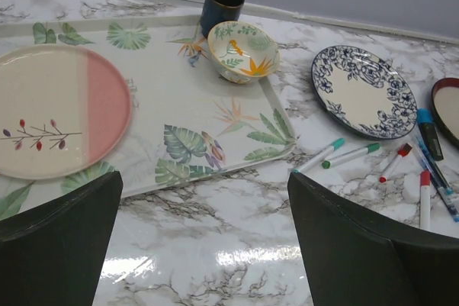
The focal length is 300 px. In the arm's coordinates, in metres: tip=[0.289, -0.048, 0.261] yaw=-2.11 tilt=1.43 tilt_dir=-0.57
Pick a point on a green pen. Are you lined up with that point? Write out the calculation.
Green pen: pixel (349, 156)
Spot straight below the gripper: (165, 263)
Offset right in the image ≈ 0.279 m
Offset up in the image ≈ 0.170 m
Image right, in the arm's axes = (cos(yaw), sin(yaw)) = (cos(-2.11), sin(-2.11)) = (-0.513, -0.858)
Image up, in the arm's axes = (-sin(yaw), cos(yaw)) = (0.858, -0.513)
Move = offset right × image right + offset up × image up = 0.279 × (-0.513, -0.858) + 0.170 × (0.858, -0.513) = (0.003, -0.327) m
Target = tip + move = (0.289, -0.048) + (0.003, -0.327) = (0.292, -0.375) m
Length of the move = √(0.003² + (-0.327)²) = 0.327 m
Lined up (within 0.02 m)? 0.327 ≥ 0.02, so no
